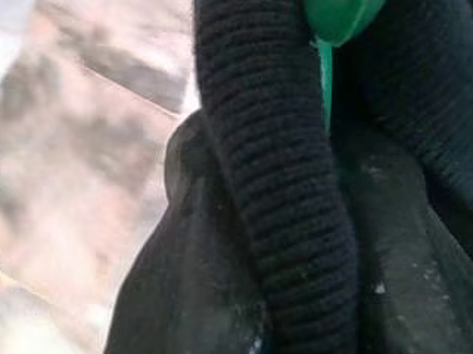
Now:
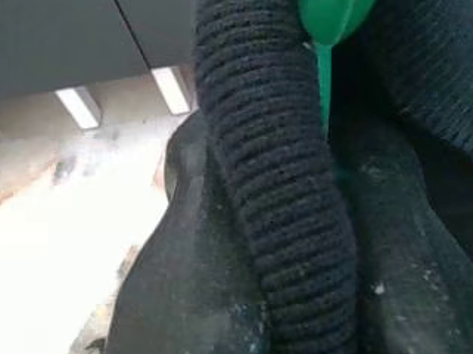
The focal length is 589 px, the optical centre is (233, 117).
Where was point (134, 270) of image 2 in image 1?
on the gripper
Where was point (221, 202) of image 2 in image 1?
on the gripper
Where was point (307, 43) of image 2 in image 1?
on the gripper
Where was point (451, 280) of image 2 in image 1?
on the gripper
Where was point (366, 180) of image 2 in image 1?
on the gripper
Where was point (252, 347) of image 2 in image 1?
on the gripper
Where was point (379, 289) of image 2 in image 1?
on the gripper
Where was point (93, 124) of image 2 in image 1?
out of view
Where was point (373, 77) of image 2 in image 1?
on the gripper
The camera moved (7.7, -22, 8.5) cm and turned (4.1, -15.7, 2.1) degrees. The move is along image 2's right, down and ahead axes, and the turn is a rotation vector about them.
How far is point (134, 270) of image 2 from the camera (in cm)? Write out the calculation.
In image 1: it moves with the camera, so can't triangulate
Depth by eye ≈ 6.2 cm
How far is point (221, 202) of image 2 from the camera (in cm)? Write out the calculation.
In image 1: it moves with the camera, so can't triangulate
Depth by eye ≈ 6.3 cm
